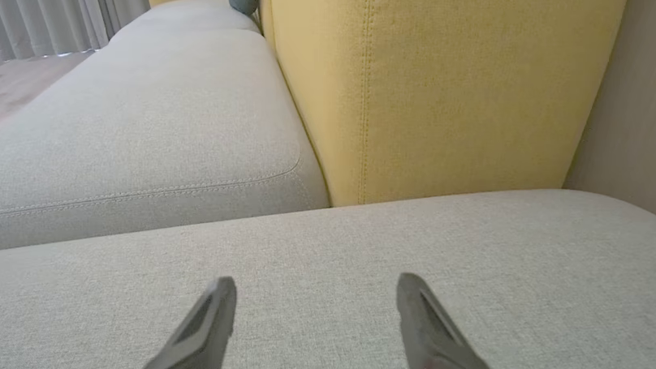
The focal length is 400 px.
What depth does the camera see the yellow backrest at (441,53) at? Answer in a sentence. It's about 43.1cm away.
What depth does the camera see the surface at (66,280) at? Answer in a sentence. It's about 28.5cm away.
What depth does the camera see the surface at (607,165) at? Answer in a sentence. It's about 50.4cm away.
What depth does the camera see the surface at (628,338) at? Answer in a sentence. It's about 23.0cm away.
